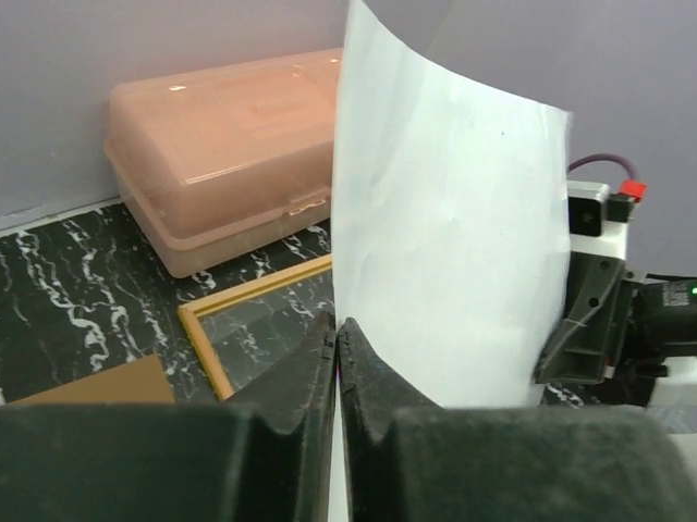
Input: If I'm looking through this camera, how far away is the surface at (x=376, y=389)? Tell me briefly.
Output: The z-distance from the camera to the surface at (x=376, y=389) is 8.5 cm.
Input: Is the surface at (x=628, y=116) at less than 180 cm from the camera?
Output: yep
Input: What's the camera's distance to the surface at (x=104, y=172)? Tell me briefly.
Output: The range from the camera to the surface at (x=104, y=172) is 69.4 cm.
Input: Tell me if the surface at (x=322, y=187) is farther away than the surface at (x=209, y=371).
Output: yep
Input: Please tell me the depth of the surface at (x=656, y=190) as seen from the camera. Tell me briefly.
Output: Along the camera's viewing axis, the surface at (x=656, y=190) is 75.6 cm out.
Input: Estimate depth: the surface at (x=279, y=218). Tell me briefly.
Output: The estimated depth of the surface at (x=279, y=218) from the camera is 69.4 cm.
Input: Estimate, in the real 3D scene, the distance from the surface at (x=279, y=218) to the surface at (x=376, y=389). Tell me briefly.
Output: The surface at (x=376, y=389) lies at a distance from the surface at (x=279, y=218) of about 62.5 cm.
